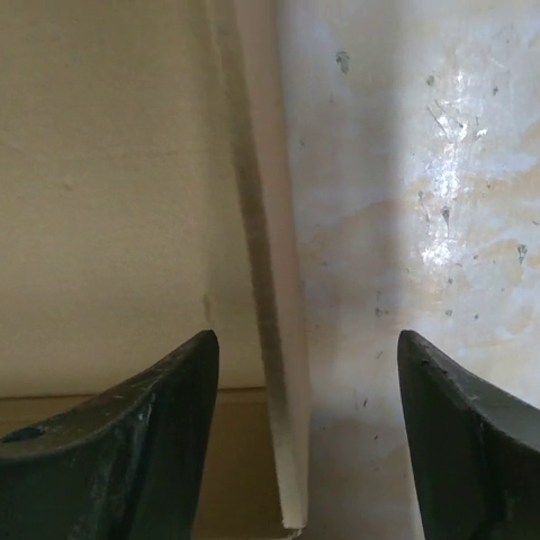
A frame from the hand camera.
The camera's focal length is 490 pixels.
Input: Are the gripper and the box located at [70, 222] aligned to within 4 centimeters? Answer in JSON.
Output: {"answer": false}
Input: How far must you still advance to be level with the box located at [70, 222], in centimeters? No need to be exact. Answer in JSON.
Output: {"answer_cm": 4}
